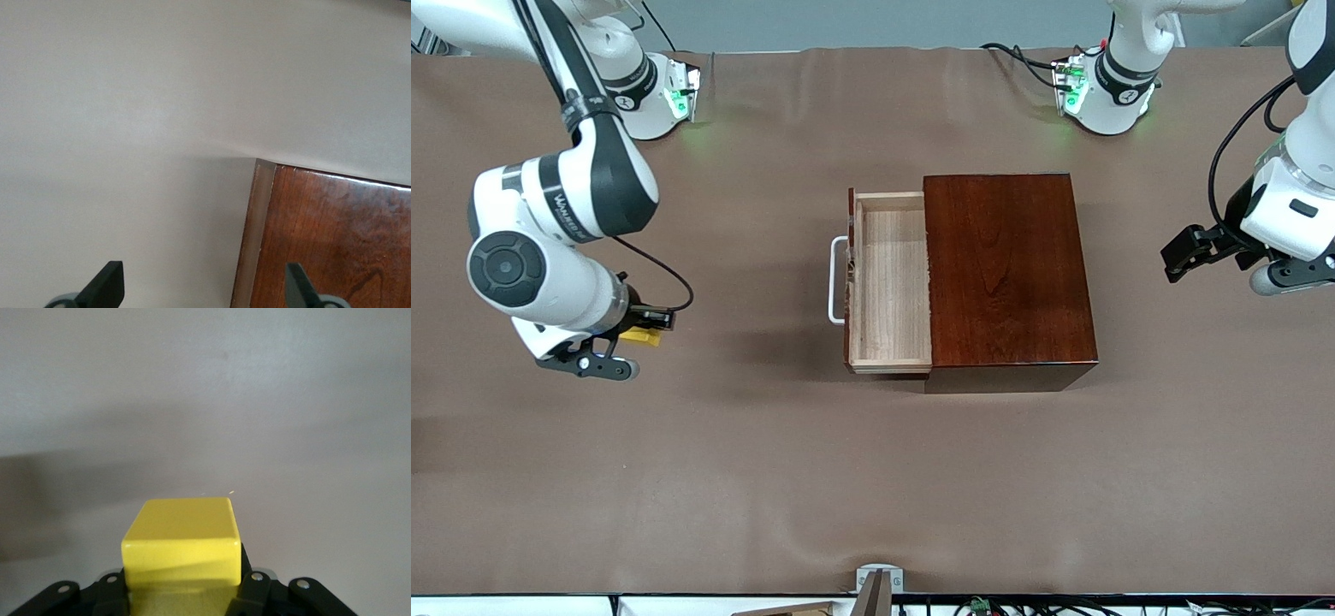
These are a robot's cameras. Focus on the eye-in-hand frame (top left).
Prompt: Please estimate how far the box @ <348, 255> lies ahead of the gripper tips along its pointing axis. [inches] Answer in JSON.
Response: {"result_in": 7.4}

Prompt: Where does the box @ <348, 255> sit laterally compared with the fingertips? [inches] Answer in JSON. Count right as positive.
Response: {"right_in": 6.9}

